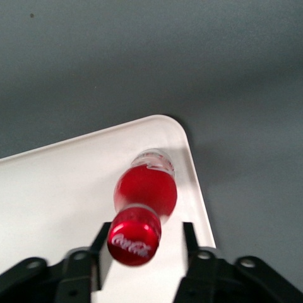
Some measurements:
Prompt: Quick one: lateral offset from the jaws to the cream tray at [50, 189]? No need to be exact.
Response: 129 mm to the left.

Prompt: Quick one: lateral offset from the jaws to the coke bottle at [134, 243]? No need to be exact.
Response: 3 mm to the left.

Prompt: how far ahead along the gripper direction is the cream tray at [50, 189]
No need to be exact.
Response: 147 mm.

